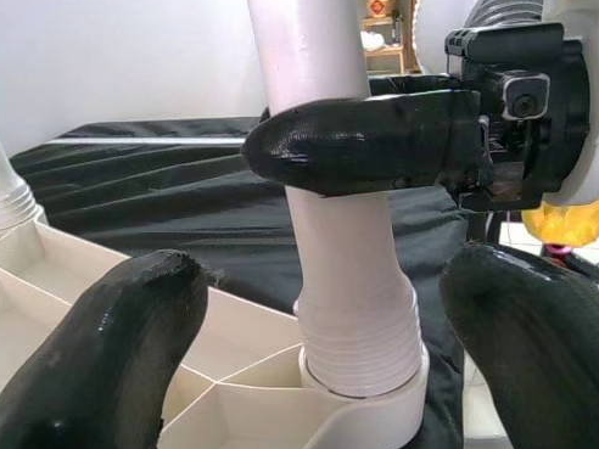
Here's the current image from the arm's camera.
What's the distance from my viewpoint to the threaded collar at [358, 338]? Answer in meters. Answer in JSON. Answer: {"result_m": 0.194}
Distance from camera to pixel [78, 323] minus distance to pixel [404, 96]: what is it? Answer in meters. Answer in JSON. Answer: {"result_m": -0.075}
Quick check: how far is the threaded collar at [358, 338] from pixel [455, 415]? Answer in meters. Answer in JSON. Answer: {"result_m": 0.079}
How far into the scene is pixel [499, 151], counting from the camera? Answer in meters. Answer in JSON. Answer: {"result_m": 0.149}
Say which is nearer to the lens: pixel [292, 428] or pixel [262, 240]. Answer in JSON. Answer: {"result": "pixel [292, 428]"}
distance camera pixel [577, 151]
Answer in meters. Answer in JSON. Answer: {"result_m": 0.148}
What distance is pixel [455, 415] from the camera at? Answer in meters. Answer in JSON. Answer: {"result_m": 0.233}
